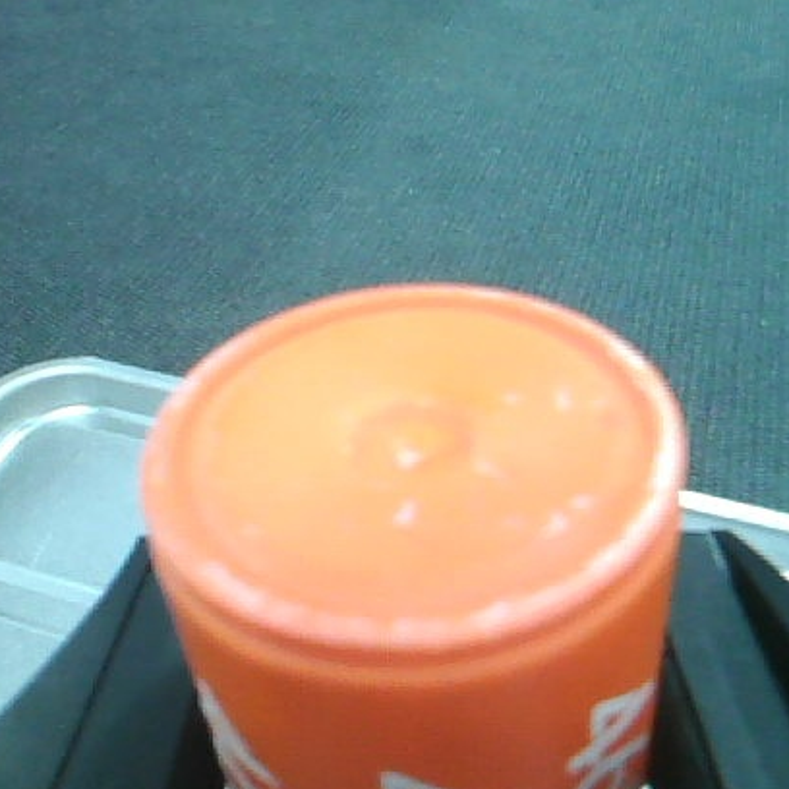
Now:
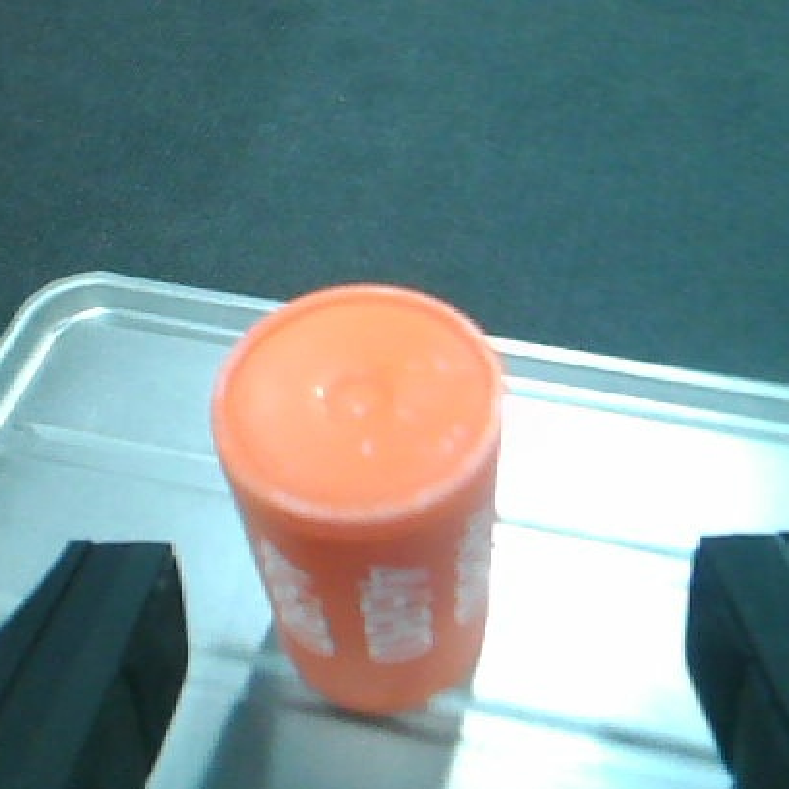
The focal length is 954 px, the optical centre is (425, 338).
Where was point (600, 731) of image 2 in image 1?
out of view
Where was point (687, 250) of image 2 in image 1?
out of view
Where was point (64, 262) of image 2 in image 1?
[51, 349]
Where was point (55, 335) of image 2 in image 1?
[18, 436]
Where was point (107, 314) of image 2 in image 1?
[90, 413]
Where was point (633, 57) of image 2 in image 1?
[756, 166]
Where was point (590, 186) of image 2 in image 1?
[717, 299]
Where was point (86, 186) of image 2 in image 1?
[94, 267]
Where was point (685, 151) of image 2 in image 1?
out of view
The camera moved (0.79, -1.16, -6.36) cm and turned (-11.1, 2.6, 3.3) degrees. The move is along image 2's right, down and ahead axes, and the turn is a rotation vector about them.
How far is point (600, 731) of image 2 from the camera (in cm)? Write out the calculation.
Same point in image 1: out of view, so can't triangulate
Estimated depth ~ 18.9 cm
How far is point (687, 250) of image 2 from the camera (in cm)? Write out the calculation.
Same point in image 1: out of view, so can't triangulate
Estimated depth ~ 27.5 cm
